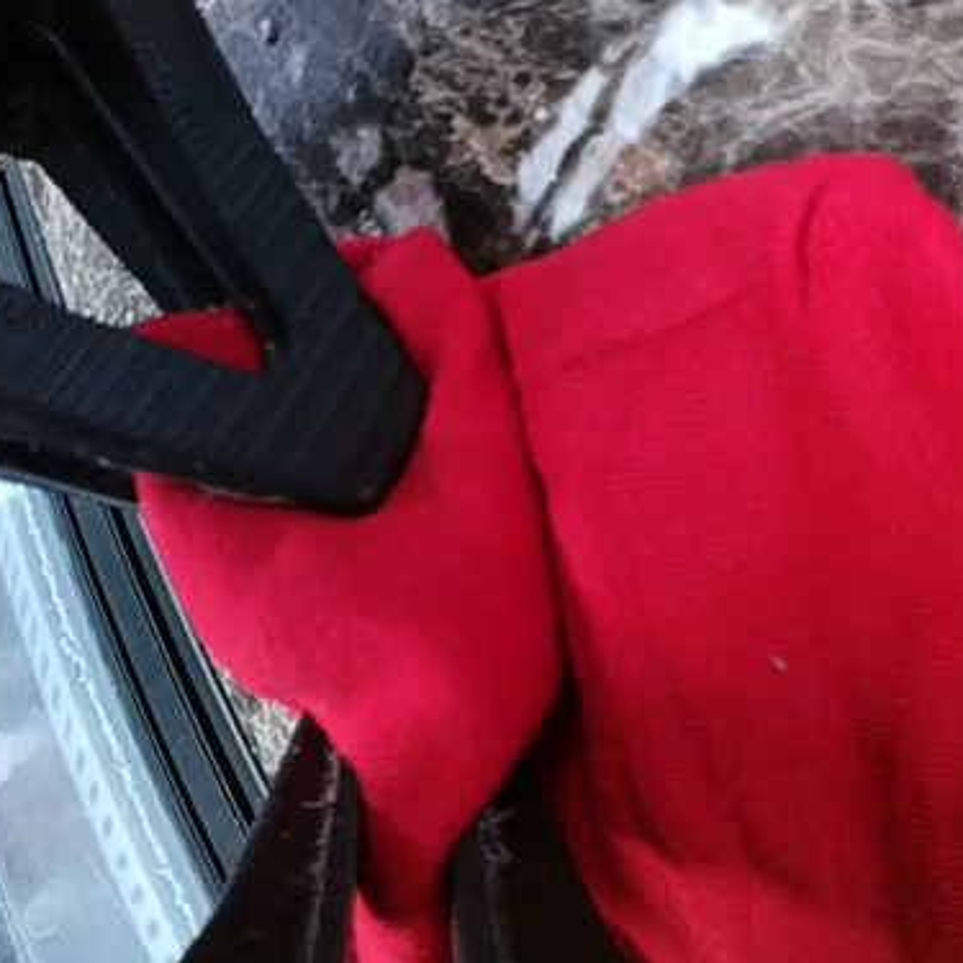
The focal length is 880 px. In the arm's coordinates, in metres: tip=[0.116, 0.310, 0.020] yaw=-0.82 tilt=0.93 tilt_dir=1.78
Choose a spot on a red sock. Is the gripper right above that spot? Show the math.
Red sock: at (830, 597)
Spot straight below the gripper: (511, 659)
Error right in the picture ≈ 0.035 m
Error up in the picture ≈ 0.018 m
Picture right, in the arm's axes = (cos(yaw), sin(yaw)) = (cos(-0.82), sin(-0.82)) = (0.682, -0.731)
Picture up, in the arm's axes = (-sin(yaw), cos(yaw)) = (0.731, 0.682)
Move = error right × picture right + error up × picture up = 0.035 × (0.682, -0.731) + 0.018 × (0.731, 0.682) = (0.037, -0.013) m
Goal = tip + move = (0.116, 0.310) + (0.037, -0.013) = (0.153, 0.297) m
Distance to move = √(0.037² + (-0.013)²) = 0.039 m
Lined up (within 0.02 m)? 0.039 ≥ 0.02, so no
